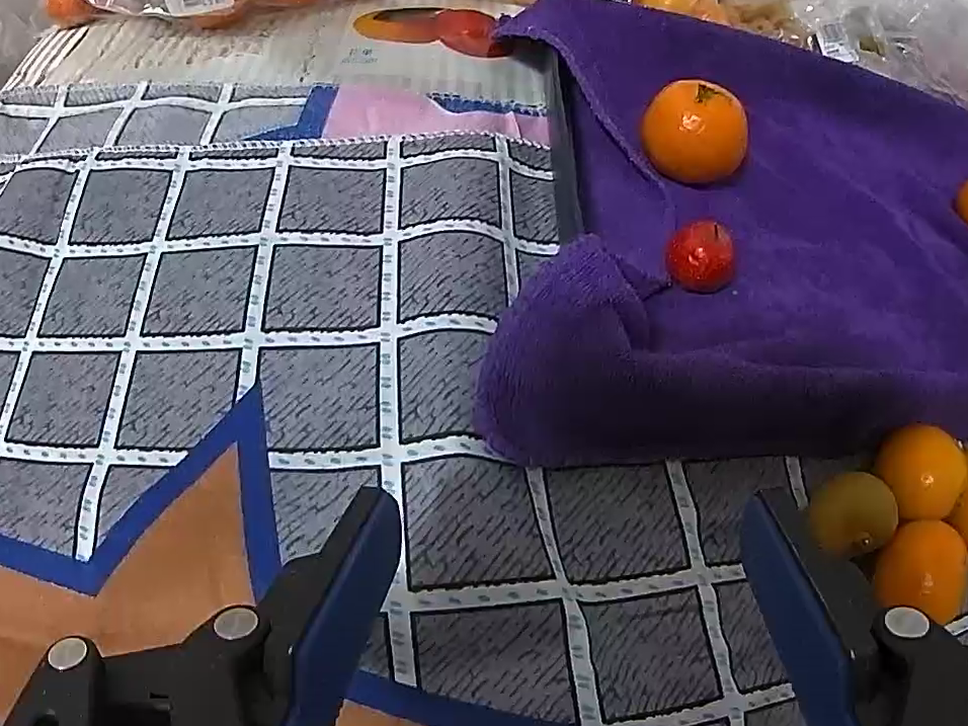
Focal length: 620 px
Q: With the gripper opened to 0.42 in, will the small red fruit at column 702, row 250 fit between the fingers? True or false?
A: False.
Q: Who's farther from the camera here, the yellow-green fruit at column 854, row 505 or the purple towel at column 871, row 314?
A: The purple towel is more distant.
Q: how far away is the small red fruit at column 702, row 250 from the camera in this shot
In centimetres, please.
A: About 20.1 cm.
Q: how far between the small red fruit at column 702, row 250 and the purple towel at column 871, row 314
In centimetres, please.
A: Estimated: 8.6 cm.
